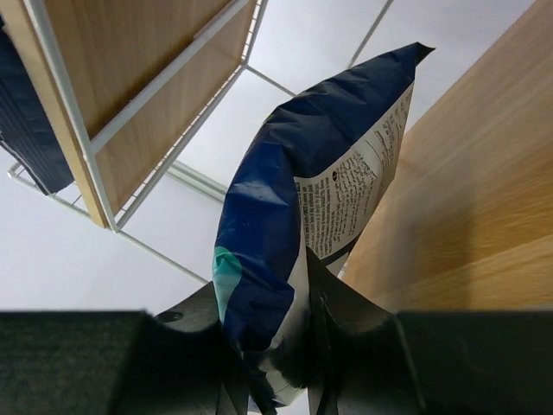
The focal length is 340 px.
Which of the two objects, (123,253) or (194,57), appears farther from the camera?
(123,253)

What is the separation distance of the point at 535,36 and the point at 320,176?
141 millimetres

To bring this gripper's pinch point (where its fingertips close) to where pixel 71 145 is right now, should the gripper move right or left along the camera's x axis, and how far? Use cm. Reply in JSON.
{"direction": "left", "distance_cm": 8.4}

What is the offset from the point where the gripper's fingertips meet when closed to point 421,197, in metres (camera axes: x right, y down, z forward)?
(0.083, -0.027, 0.044)

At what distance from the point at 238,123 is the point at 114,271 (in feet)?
1.229

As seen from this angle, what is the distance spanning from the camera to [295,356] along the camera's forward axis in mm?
94

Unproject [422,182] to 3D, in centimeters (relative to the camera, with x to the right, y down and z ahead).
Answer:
(8.6, -1.7, 20.4)

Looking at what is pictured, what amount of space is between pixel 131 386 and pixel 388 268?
168 mm

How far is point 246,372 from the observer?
85 millimetres

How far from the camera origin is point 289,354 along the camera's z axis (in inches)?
3.60

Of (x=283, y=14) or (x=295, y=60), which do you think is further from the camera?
(x=295, y=60)

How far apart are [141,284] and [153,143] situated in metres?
0.513

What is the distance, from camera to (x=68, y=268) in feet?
2.074

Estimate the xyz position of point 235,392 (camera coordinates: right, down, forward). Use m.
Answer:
(-0.012, 0.047, 0.087)

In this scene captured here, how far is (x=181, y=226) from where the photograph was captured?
72.9 cm

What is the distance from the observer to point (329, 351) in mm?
67

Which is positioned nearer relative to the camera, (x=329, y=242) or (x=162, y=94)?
(x=329, y=242)

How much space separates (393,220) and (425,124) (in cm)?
9.2

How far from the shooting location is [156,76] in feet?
0.559

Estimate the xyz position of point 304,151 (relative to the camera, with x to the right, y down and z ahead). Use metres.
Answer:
(0.008, -0.020, 0.113)

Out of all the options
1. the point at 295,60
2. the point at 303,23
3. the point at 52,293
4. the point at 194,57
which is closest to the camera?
the point at 194,57

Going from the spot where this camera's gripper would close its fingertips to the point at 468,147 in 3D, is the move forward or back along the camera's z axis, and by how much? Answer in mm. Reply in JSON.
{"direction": "forward", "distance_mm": 22}

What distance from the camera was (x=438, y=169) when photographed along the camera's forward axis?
192 millimetres

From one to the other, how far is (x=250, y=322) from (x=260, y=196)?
3.2 cm

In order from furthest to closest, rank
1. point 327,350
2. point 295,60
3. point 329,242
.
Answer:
point 295,60
point 329,242
point 327,350

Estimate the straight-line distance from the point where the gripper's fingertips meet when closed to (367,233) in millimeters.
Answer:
120

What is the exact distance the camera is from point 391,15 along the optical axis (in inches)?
14.08
